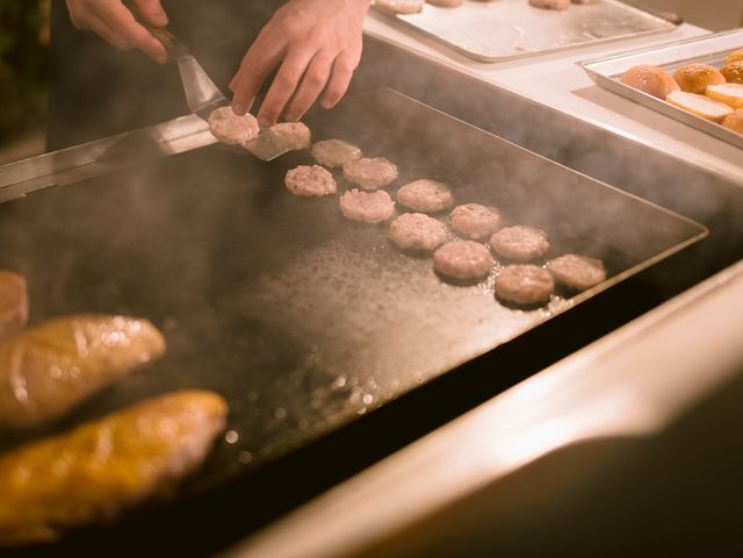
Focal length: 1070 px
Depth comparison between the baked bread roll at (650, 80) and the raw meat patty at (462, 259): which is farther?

the baked bread roll

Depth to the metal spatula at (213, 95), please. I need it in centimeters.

about 126.7 cm

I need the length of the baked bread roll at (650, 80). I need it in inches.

about 2.7 in

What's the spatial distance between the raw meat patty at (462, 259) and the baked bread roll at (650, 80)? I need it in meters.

about 0.385 m

